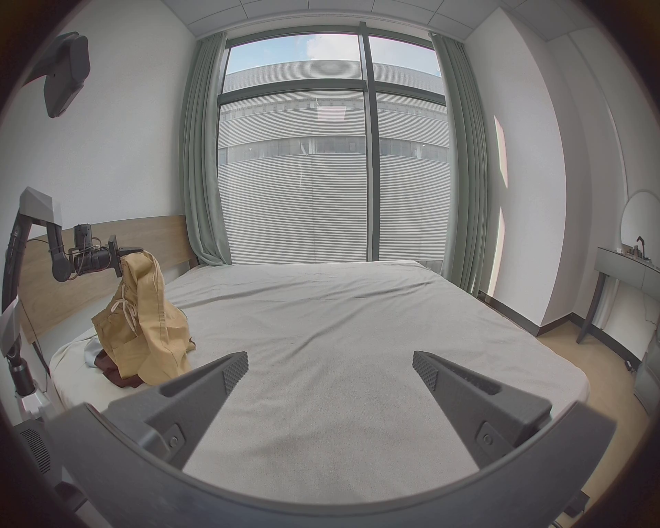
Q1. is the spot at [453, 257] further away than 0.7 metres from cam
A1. Yes.

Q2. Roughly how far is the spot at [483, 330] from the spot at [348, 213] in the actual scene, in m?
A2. ~1.32 metres.

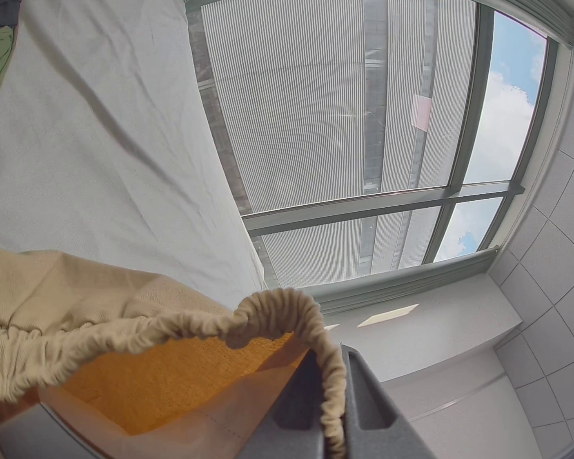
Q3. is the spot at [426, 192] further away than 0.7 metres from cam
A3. Yes.

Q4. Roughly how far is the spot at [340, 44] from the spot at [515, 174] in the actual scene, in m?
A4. ~2.05 metres.

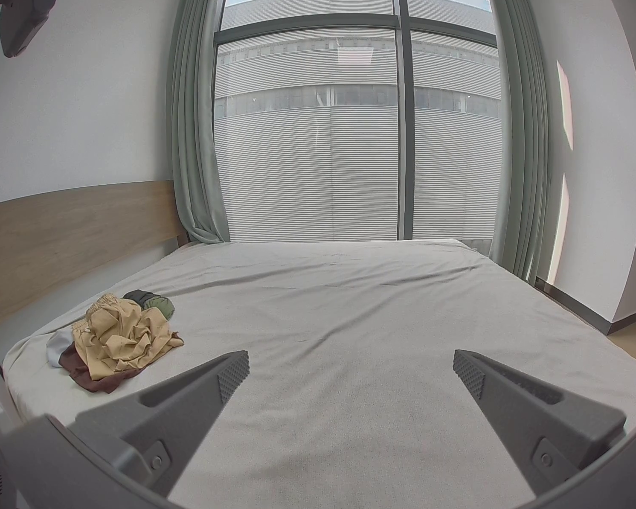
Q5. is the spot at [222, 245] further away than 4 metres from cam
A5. No.

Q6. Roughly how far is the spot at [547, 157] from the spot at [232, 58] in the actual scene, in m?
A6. ~2.49 metres.

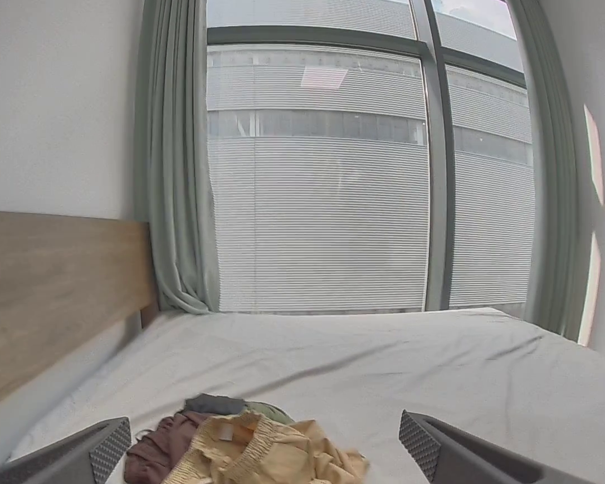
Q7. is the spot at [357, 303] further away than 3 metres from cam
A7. No.

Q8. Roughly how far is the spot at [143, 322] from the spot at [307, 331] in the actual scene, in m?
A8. ~0.84 metres.

